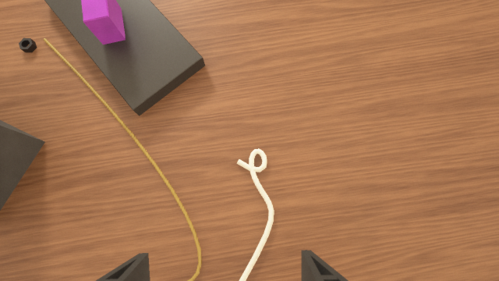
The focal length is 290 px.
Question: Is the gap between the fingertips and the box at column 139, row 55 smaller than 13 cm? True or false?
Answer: False.

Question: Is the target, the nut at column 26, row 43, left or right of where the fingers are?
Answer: Left!

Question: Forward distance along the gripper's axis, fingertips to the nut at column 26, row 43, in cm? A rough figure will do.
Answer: Looks like 29 cm.

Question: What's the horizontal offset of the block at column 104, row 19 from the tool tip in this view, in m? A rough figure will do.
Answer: Maybe 0.15 m left.

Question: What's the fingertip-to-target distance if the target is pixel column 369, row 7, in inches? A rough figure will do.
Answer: roughly 15 in

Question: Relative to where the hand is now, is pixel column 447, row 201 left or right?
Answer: Right!

